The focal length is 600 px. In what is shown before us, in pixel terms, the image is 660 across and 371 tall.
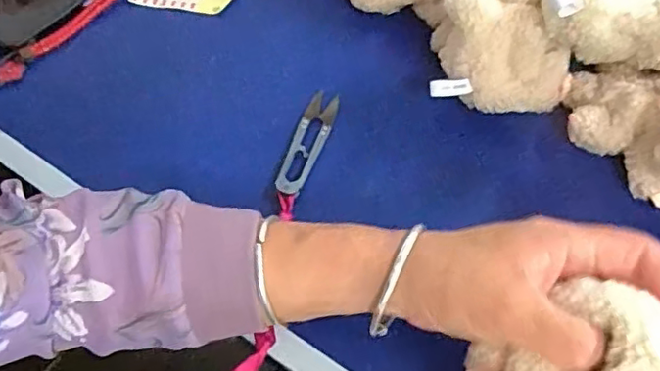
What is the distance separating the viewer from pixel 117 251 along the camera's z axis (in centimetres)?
33.2

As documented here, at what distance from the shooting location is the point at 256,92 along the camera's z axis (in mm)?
481

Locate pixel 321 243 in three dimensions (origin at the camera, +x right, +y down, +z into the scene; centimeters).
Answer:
(-0.5, 3.1, 33.1)

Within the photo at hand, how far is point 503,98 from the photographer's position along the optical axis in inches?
17.05

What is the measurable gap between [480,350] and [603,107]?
224 millimetres

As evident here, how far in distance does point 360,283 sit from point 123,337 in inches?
5.37

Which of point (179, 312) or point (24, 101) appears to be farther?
point (24, 101)

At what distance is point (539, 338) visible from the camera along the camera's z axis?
27.9cm

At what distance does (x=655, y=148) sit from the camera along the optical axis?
1.322 feet

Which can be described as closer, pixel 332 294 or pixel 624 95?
pixel 332 294

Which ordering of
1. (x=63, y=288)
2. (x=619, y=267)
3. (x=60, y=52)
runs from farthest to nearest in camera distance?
(x=60, y=52) → (x=63, y=288) → (x=619, y=267)

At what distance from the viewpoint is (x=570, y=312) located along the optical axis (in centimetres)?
28.5

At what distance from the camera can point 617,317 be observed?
10.66 inches

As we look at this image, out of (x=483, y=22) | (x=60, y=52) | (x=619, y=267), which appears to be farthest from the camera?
(x=60, y=52)

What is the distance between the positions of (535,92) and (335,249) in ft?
0.656

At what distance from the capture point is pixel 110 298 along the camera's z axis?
0.328 meters

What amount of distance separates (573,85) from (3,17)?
0.525 metres

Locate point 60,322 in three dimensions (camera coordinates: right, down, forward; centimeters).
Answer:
(-15.0, 7.6, 33.2)

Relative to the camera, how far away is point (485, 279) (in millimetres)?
288

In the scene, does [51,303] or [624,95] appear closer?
[51,303]

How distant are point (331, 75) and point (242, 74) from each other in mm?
74

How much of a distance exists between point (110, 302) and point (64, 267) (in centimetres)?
3.3

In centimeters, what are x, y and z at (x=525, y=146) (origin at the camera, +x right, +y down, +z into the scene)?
(14.4, -2.9, 44.9)
